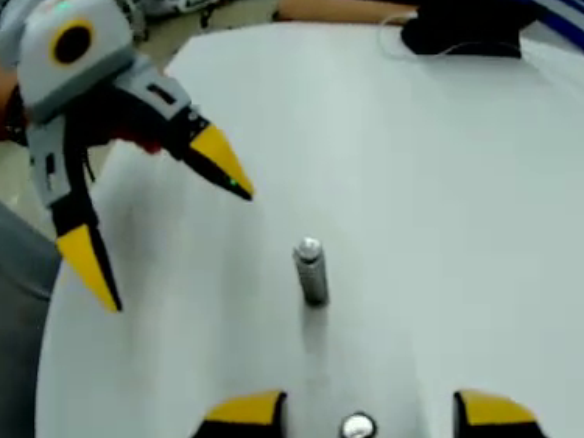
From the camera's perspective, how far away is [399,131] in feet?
0.995

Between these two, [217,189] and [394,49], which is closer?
[217,189]

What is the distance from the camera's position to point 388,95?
349 millimetres

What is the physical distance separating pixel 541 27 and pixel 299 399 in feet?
10.894

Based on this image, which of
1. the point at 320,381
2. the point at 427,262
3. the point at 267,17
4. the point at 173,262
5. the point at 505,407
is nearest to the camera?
the point at 505,407

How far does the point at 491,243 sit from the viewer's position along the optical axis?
8.29 inches

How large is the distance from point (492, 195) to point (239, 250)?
0.212 metres

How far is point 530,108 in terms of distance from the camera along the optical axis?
32.6cm

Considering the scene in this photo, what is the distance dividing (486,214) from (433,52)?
32.3 centimetres

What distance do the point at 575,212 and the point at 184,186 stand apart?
14.20 inches

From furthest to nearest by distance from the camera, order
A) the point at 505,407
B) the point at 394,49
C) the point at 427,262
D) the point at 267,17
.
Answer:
the point at 267,17, the point at 394,49, the point at 427,262, the point at 505,407

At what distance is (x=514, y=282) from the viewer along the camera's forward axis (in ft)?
0.616

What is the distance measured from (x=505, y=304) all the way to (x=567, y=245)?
0.305ft

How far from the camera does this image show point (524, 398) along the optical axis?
5.44 inches

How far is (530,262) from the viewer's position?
195 millimetres

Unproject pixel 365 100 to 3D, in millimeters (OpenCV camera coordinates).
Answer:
(77, -134, 345)

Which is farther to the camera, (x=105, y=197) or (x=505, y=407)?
(x=105, y=197)

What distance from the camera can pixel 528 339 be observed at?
0.527ft

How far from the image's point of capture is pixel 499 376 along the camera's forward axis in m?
0.151

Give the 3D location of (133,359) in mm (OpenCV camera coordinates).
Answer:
(-114, 90, 192)

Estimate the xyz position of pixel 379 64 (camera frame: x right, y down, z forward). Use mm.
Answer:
(109, -215, 405)

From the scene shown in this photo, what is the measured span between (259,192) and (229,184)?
89 mm

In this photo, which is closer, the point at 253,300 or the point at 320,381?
the point at 320,381
